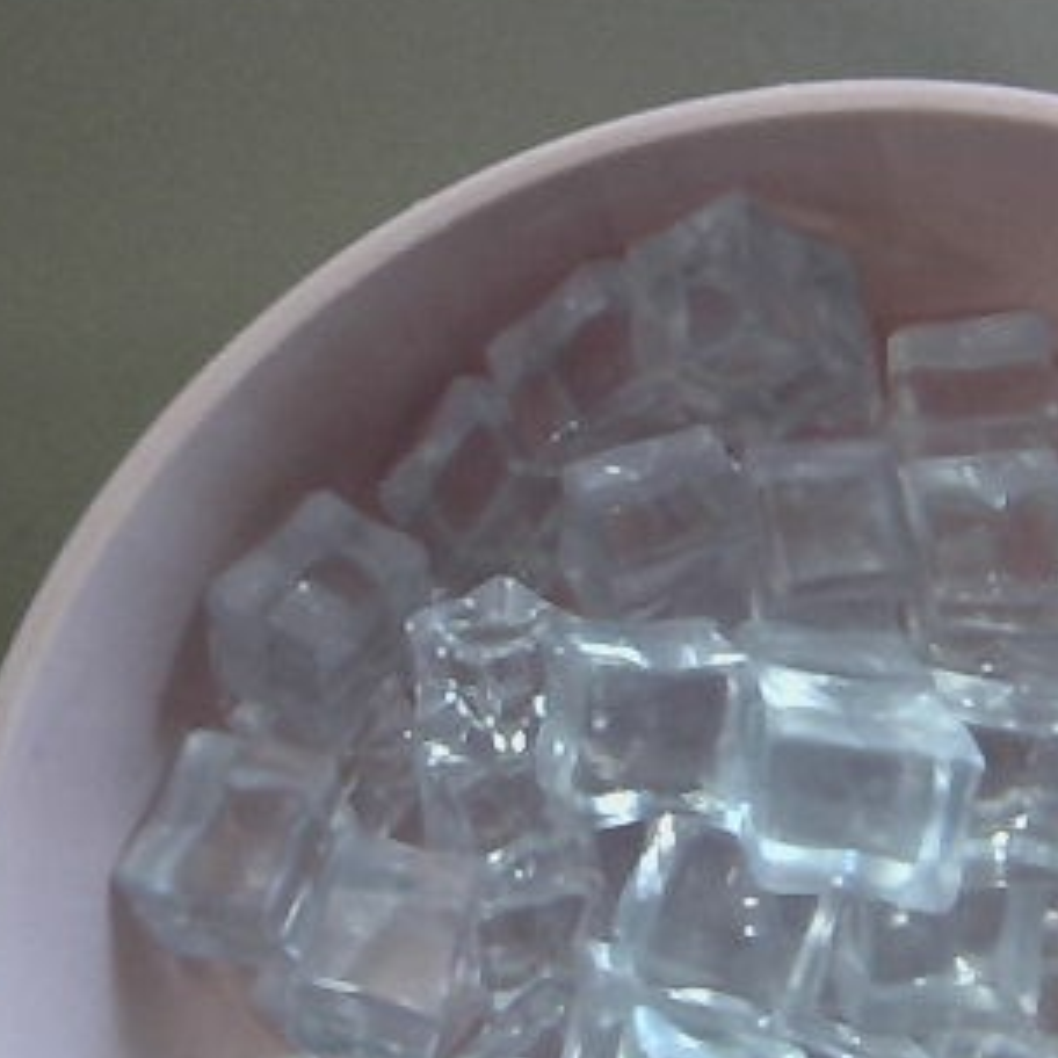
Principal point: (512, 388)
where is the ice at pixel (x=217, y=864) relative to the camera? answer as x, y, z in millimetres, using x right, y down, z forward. (-39, 62, 211)
